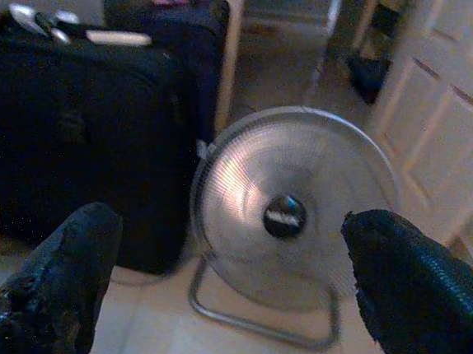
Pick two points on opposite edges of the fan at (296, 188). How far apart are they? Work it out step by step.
Real span ≈ 56.3 cm
Edge pixels: (233, 324), (331, 114)
Apparent span = √((331 − 233)² + (324 − 114)²) = 232 px
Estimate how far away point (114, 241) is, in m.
0.10
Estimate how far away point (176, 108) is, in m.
0.70
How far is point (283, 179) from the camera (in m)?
0.72
